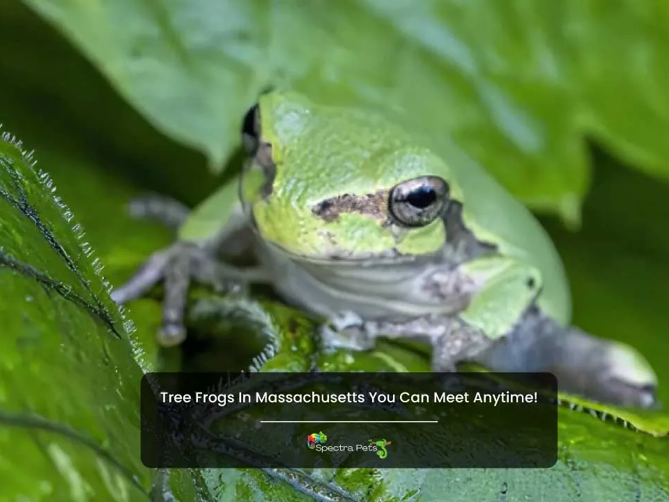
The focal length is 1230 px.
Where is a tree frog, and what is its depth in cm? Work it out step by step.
Location: (384, 252)
Edge pixels: (143, 199), (651, 372)
Size in the image = sqrt((651 - 143)^2 + (372 - 199)^2) = 537 px
True size: about 4.2 cm
Distance = focal length * true size / size in the image = 1230 * 4.2 / 537 = 9.6 cm
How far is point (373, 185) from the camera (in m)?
0.090
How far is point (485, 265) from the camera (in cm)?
10.1
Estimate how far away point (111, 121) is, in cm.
11.2
